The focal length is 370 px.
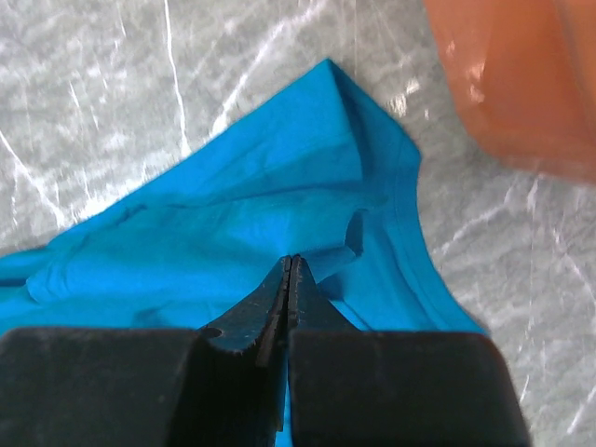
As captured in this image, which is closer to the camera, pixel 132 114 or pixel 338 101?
pixel 338 101

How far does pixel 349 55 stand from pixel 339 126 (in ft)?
0.167

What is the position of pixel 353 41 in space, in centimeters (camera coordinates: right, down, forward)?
(3.1, -11.7, 23.7)

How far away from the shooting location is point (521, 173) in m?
0.244

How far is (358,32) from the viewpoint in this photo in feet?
0.774

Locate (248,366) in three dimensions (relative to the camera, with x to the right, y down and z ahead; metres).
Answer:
(-0.007, 0.018, 0.045)

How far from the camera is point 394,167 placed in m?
0.247

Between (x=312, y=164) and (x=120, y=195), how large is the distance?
0.144m

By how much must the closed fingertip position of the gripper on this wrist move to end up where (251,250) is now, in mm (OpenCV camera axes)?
(-29, 0, 83)

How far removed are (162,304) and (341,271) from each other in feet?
0.427

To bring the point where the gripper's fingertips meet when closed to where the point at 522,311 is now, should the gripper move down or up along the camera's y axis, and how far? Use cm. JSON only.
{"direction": "down", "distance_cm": 4.6}

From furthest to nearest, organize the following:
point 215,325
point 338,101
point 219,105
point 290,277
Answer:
point 219,105, point 338,101, point 290,277, point 215,325

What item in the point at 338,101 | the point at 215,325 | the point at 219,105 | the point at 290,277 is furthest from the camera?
the point at 219,105

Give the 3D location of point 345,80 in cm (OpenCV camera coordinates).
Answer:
(2.7, -9.2, 23.9)

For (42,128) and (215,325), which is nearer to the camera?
(215,325)

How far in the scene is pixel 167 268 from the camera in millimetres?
240

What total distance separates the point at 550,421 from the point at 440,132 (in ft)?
0.768

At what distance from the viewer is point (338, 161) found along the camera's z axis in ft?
0.770

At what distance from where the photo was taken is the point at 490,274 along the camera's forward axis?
0.258 metres

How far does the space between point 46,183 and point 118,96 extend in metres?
0.087

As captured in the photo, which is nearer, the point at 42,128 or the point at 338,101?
the point at 338,101

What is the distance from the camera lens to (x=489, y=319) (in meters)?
0.264

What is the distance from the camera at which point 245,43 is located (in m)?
0.242

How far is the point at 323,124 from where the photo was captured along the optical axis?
9.10 inches

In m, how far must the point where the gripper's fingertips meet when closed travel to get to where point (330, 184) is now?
0.102

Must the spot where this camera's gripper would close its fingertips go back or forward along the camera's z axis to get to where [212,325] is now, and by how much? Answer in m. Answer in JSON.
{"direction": "back", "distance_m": 0.068}
